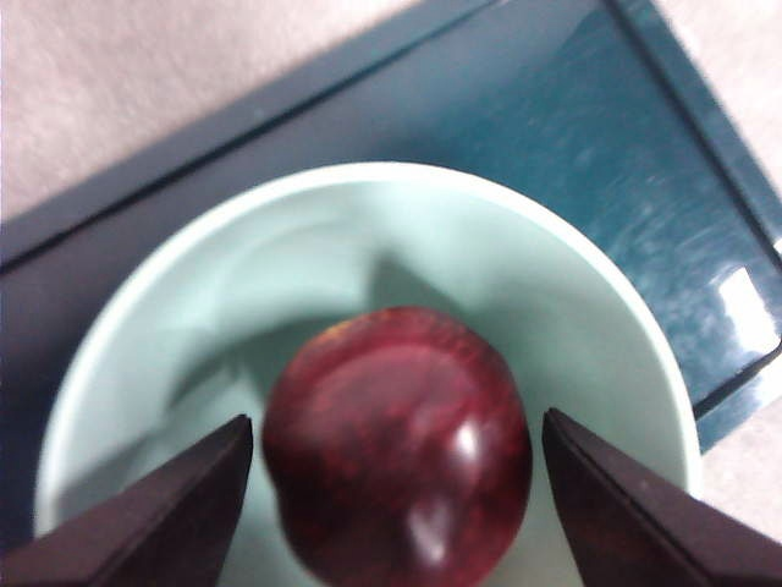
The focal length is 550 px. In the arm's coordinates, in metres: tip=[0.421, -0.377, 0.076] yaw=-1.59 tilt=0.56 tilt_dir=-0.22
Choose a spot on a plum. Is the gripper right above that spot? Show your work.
Plum: at (398, 444)
Going straight down, the gripper lands at: (404, 427)
Gap right in the image ≈ -0.004 m
Gap up in the image ≈ -0.002 m
Image right, in the arm's axes = (cos(yaw), sin(yaw)) = (cos(-1.59), sin(-1.59)) = (-0.019, -1.000)
Image up, in the arm's axes = (-sin(yaw), cos(yaw)) = (1.000, -0.019)
Move = gap right × image right + gap up × image up = -0.004 × (-0.019, -1.000) + (-0.002) × (1.000, -0.019) = (-0.002, 0.004) m
Target = tip + move = (0.421, -0.377) + (-0.002, 0.004) = (0.419, -0.373) m
Length of the move = √((-0.002)² + 0.004²) = 0.004 m
Lined up (within 0.02 m)? 0.004 < 0.02, so yes
